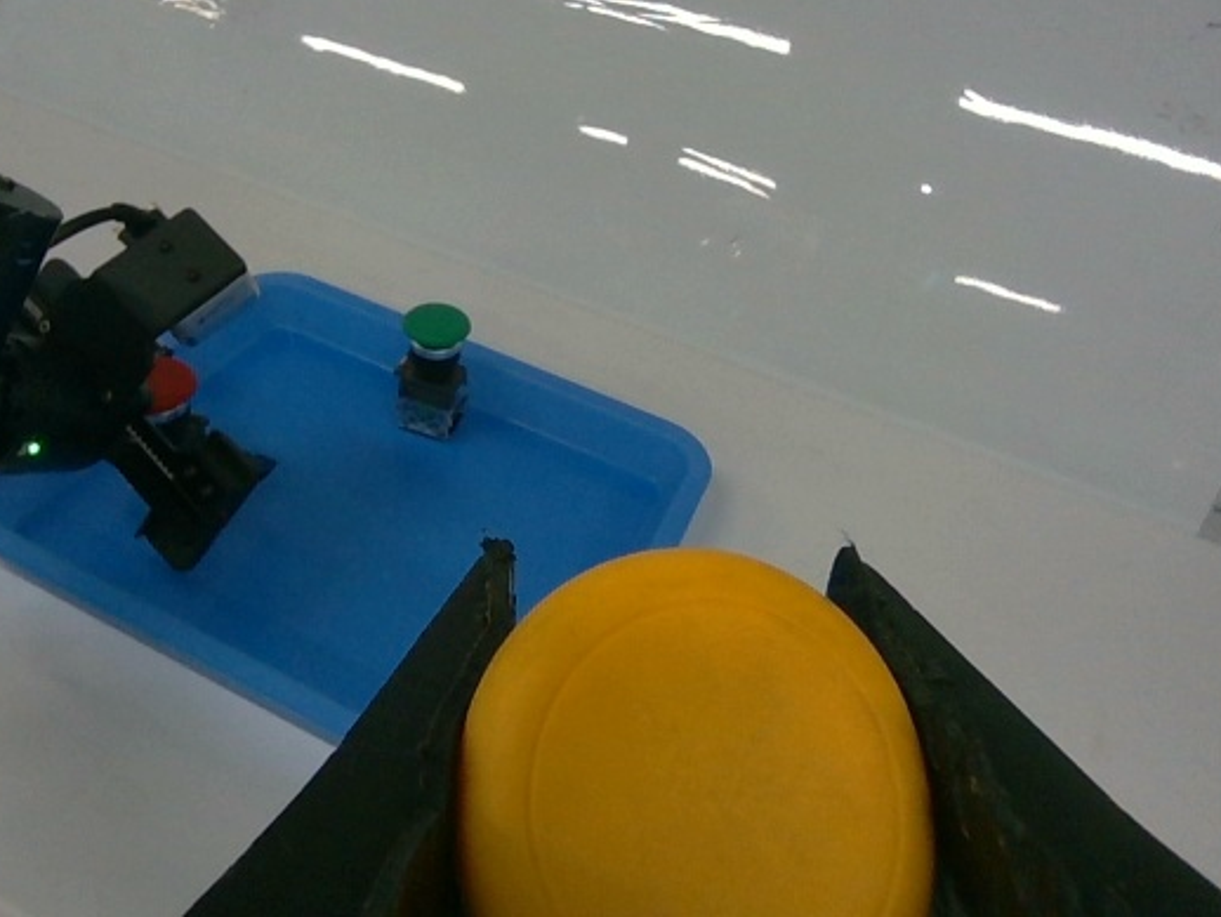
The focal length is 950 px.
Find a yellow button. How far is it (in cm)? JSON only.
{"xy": [691, 746], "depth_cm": 6.9}
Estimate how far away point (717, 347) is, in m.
0.689
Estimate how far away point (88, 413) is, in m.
0.384
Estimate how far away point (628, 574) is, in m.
0.079
